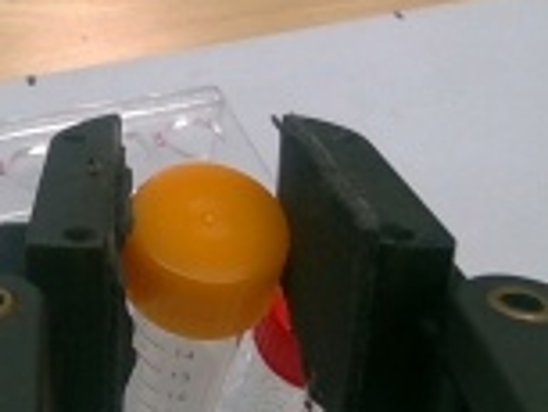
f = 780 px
The distance from the camera to the tube at pixel column 205, row 256 is 10cm.
The range offset of pixel column 59, row 84 beyond pixel column 431, row 248 is 26cm.
The estimated depth of pixel column 69, row 213 from the camera is 8cm.
